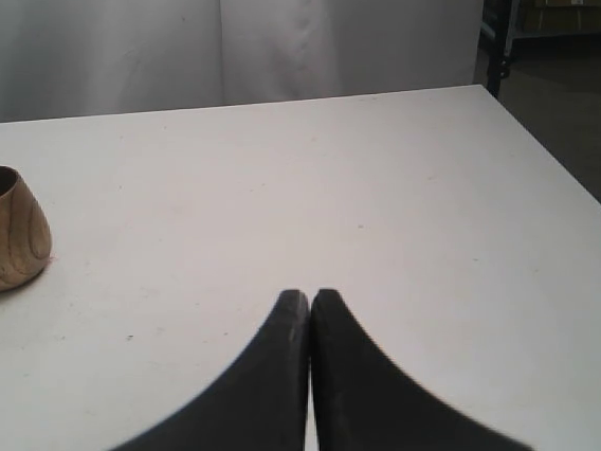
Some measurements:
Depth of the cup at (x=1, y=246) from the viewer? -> Approx. 0.372 m
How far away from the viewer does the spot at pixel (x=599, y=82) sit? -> Approx. 2.396 m
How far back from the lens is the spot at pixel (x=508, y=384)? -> Approx. 0.314 m
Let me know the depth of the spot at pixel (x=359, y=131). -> Approx. 0.596 m
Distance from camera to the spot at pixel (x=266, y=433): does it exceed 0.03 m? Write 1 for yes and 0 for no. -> 1
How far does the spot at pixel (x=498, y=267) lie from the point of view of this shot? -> Approx. 0.398 m
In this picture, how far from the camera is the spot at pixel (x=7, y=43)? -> Approx. 0.815 m
